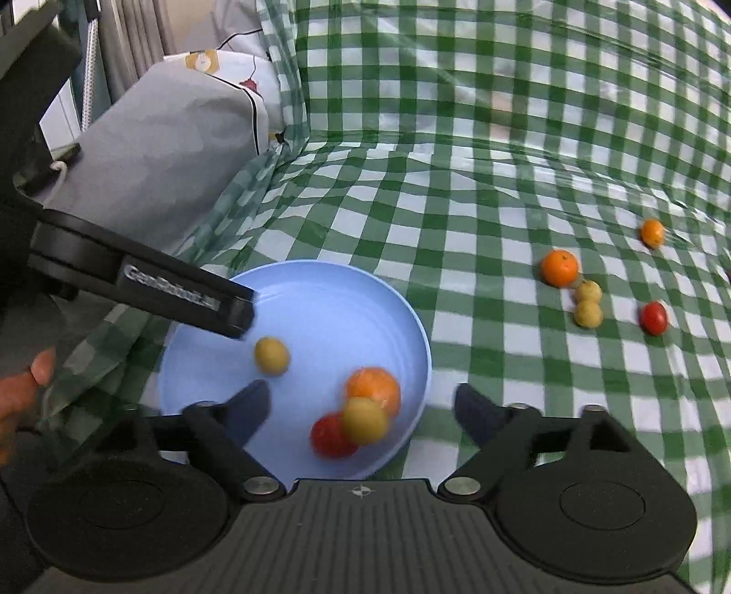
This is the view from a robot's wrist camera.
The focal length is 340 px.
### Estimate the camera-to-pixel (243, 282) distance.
289 millimeters

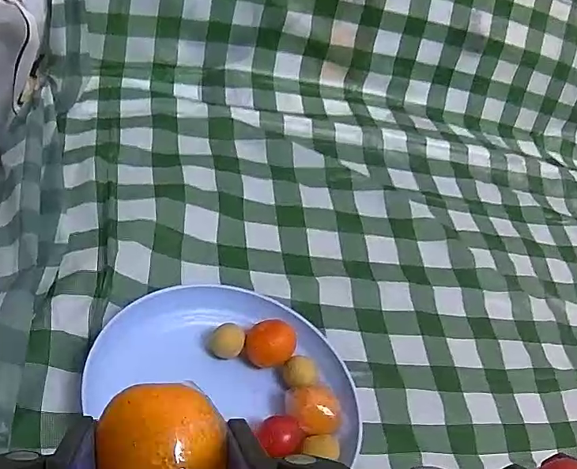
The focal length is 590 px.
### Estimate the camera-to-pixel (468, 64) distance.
760 millimeters

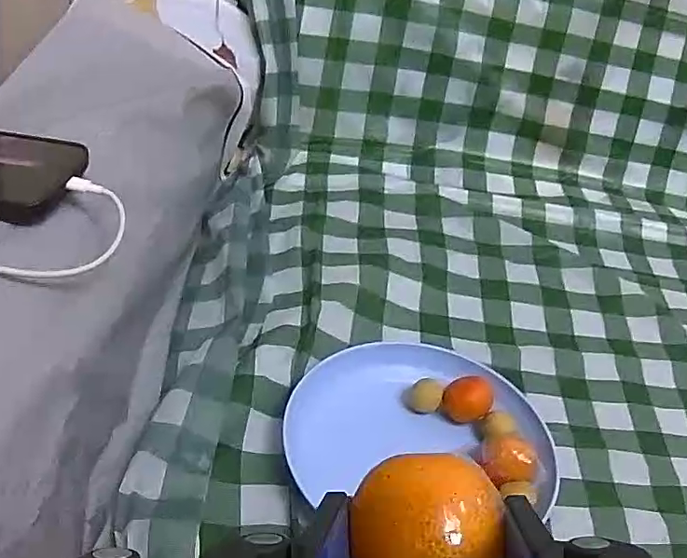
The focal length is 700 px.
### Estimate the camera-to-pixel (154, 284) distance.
503 millimeters

